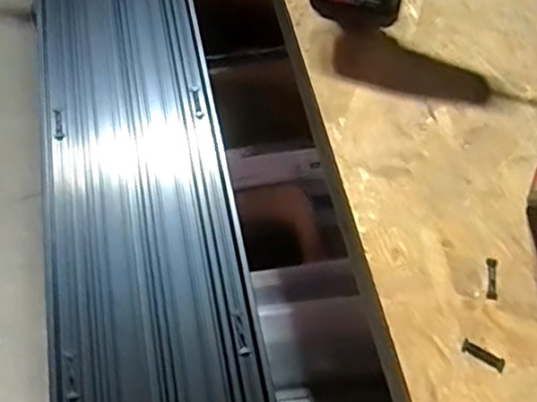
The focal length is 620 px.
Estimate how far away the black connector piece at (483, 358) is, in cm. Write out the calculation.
Edges: (462, 343), (504, 368)
Physical span ≈ 3.6 cm
Span in the image = √((504 - 462)² + (368 - 343)²) = 49 px
Distance = focal length · physical span / span in the image = 620 · 3.6 / 49 = 45.6 cm
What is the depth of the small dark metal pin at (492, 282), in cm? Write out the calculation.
Edges: (491, 258), (491, 300)
Physical span ≈ 3.4 cm
Span in the image = 300 - 258 = 42 px
Distance = focal length · physical span / span in the image = 620 · 3.4 / 42 = 50.2 cm
